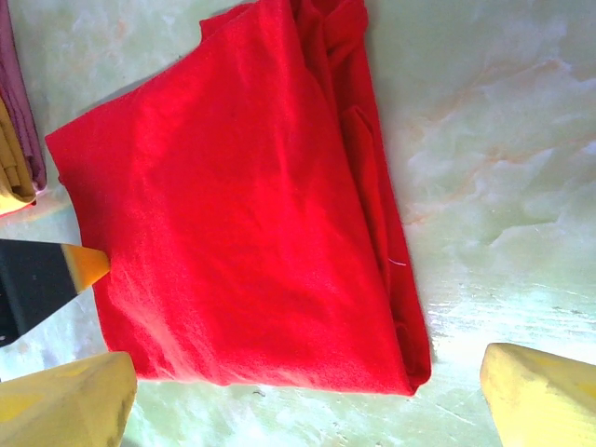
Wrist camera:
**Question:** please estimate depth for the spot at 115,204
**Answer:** 25.2 cm

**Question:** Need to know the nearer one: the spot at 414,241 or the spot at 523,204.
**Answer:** the spot at 523,204

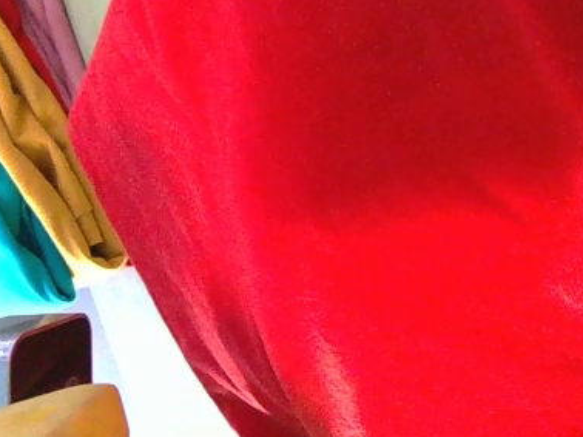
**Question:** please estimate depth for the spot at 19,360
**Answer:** 15.7 cm

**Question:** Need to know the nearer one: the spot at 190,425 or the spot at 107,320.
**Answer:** the spot at 190,425

